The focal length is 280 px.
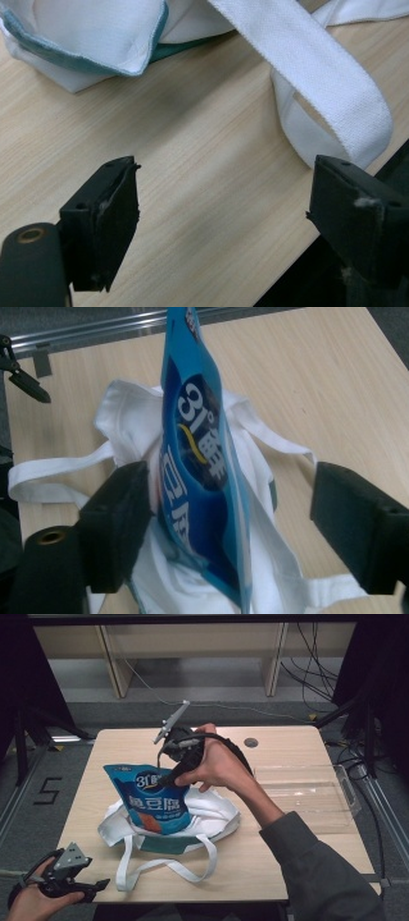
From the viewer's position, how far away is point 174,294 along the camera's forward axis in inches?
5.69

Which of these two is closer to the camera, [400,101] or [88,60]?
[88,60]

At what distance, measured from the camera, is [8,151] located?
17.4cm

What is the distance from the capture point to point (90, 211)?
0.219 ft

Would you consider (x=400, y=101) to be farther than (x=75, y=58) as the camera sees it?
Yes

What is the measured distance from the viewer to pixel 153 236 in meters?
0.154

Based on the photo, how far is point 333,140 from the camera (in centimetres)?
15.8

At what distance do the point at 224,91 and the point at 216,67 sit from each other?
20 mm

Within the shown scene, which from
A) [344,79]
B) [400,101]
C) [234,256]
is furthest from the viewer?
[400,101]

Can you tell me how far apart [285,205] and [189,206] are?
54 mm

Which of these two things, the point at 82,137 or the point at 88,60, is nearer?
the point at 88,60

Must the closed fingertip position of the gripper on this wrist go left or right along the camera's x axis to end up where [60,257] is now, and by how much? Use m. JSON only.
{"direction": "left", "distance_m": 0.040}

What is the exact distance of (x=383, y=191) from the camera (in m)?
0.072

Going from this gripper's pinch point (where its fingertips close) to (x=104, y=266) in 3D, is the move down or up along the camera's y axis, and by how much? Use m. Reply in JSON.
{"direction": "down", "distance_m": 0.022}

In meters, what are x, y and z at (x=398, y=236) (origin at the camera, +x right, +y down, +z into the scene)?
(0.046, 0.020, 0.066)

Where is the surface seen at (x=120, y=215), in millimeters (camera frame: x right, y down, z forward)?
(-25, 19, 84)

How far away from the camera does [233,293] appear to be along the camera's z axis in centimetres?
14.4

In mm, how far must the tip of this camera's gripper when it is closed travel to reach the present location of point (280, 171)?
61

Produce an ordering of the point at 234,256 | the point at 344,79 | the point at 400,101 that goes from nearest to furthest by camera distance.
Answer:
the point at 344,79 < the point at 234,256 < the point at 400,101

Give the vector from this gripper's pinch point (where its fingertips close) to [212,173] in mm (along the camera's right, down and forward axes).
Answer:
(-4, 4, 50)

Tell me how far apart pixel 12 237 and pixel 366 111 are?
4.66 inches

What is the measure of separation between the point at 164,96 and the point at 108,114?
37 millimetres

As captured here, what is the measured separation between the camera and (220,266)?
148 millimetres

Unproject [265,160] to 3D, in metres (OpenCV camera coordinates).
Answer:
(0.036, 0.004, 0.165)

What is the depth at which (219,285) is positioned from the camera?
0.145 meters

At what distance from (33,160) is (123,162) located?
11.0 centimetres

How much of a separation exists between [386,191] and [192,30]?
12.7cm
